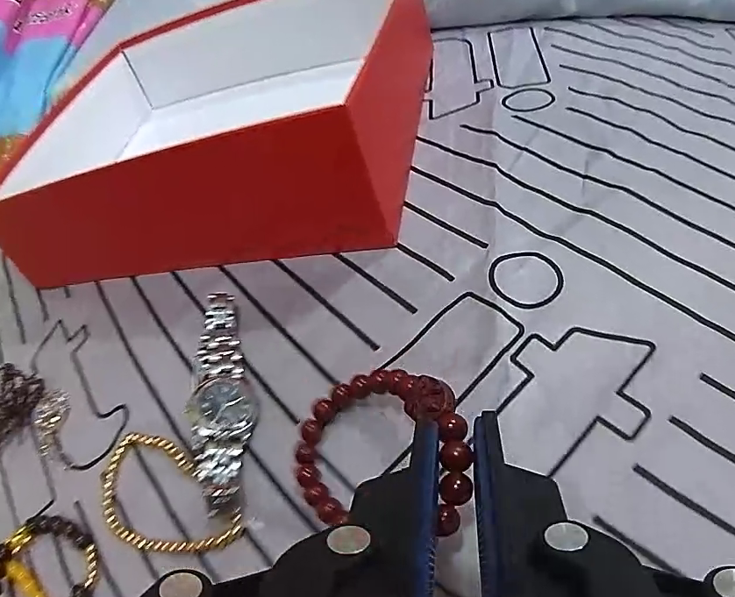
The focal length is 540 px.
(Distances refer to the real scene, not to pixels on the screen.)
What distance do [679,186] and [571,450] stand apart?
0.399 ft

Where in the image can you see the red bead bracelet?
[367,413]

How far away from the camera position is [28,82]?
0.439m

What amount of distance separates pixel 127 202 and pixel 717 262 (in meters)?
0.232

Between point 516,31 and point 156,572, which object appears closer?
point 156,572

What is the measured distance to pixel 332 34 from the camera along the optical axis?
1.064 feet

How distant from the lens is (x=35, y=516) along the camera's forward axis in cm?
18.4

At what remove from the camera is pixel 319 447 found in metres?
0.170

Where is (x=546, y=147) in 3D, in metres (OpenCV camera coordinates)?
(0.078, -0.068, 0.226)

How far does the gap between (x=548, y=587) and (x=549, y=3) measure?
0.335m

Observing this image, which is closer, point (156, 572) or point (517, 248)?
point (156, 572)

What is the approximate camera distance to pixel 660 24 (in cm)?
27.5

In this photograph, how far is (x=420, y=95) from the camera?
27.4 cm

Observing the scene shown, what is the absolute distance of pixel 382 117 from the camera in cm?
20.5

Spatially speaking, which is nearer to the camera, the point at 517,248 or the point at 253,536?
the point at 253,536

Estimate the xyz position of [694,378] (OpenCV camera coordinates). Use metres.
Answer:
(0.098, 0.025, 0.142)

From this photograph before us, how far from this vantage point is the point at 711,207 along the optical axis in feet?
0.587

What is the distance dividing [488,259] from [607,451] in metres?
0.085
